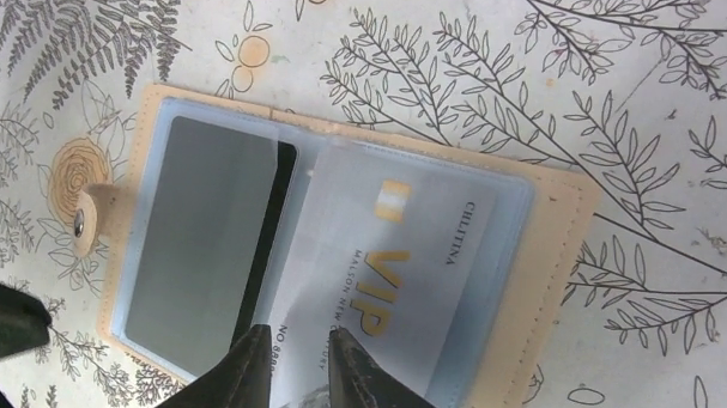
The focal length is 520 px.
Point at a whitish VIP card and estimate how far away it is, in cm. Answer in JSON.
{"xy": [393, 214], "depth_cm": 15.0}
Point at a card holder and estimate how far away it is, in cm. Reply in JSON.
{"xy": [302, 224], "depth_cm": 16.3}
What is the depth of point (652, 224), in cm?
12.8
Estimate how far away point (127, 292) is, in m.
0.202
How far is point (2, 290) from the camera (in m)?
0.154
